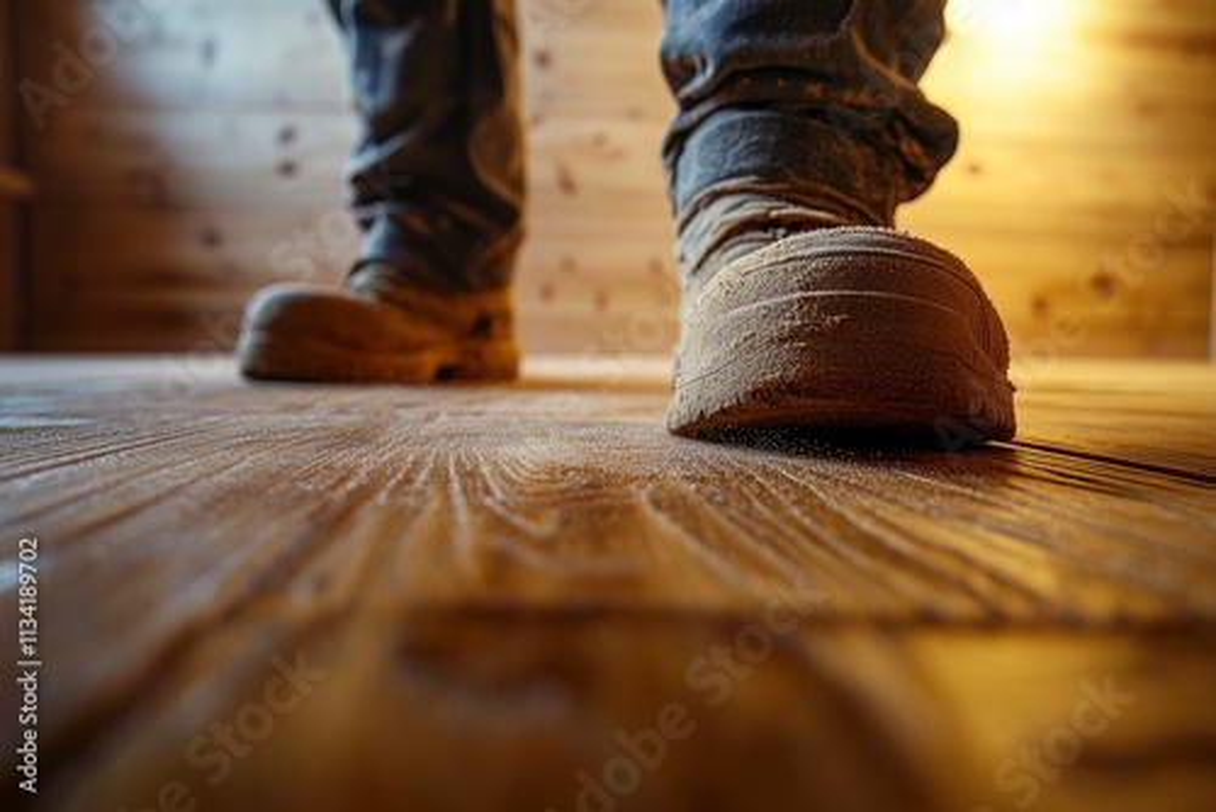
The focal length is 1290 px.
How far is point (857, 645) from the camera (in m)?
0.269
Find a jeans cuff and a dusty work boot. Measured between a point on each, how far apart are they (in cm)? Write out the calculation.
Jeans cuff: at (789, 161), depth ≈ 59.3 cm
Dusty work boot: at (832, 329), depth ≈ 44.7 cm
Gap across the image ≈ 8.6 cm
Depth gap = 59.3 − 44.7 = 14.6 cm
Distance = √(gap across the image² + depth gap²) = √(8.6² + 14.6²) = 16.9 cm
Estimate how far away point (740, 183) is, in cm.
59.3
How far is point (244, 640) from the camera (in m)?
0.268
